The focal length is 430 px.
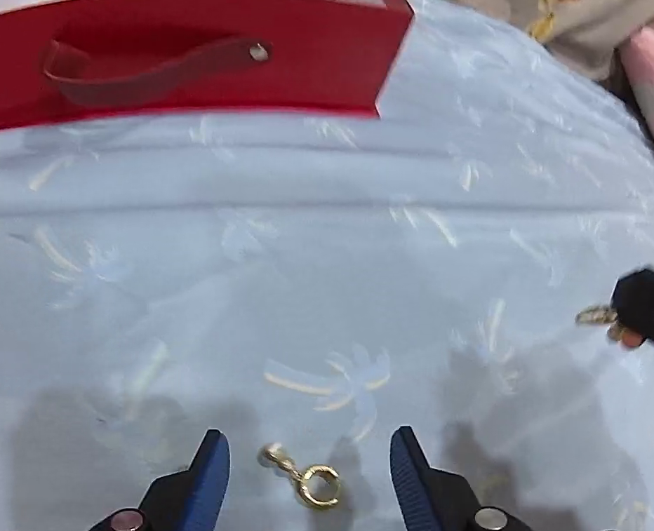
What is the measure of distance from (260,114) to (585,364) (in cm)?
25.3

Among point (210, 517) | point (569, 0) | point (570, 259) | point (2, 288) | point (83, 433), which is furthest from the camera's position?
point (569, 0)

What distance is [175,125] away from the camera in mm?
253

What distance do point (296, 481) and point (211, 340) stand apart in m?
0.064

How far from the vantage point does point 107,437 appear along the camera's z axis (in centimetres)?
12.8

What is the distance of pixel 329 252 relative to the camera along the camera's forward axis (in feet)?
0.678

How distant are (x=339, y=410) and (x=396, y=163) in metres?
0.175

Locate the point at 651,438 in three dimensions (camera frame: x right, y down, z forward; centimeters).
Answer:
(18.9, 9.0, 18.2)

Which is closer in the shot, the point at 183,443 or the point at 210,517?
the point at 210,517

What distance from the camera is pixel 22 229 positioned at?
0.575 ft

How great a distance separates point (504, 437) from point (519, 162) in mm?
250

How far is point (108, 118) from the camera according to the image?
246mm

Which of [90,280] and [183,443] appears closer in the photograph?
[183,443]

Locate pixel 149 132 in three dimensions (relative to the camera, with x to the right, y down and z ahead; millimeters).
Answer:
(-108, -85, 244)

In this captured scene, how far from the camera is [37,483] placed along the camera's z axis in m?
0.110

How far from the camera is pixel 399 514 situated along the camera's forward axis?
0.134 m

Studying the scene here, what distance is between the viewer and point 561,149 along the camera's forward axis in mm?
386
